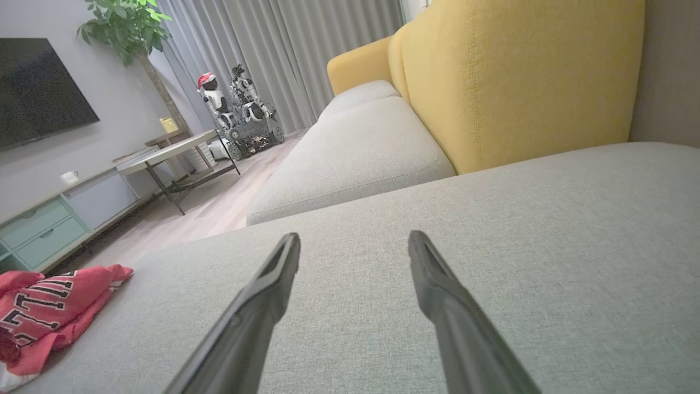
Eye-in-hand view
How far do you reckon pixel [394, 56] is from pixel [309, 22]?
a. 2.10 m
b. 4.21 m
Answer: a.
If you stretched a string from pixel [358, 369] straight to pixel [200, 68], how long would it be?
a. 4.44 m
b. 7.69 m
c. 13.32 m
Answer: a.
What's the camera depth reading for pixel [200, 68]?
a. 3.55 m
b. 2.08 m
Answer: a.
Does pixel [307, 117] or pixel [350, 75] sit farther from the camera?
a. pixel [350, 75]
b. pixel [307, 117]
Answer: b.
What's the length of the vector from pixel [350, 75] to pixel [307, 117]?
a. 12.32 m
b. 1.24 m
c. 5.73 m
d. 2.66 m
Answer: b.
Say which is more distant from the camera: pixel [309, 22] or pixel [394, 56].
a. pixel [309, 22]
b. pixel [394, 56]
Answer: a.
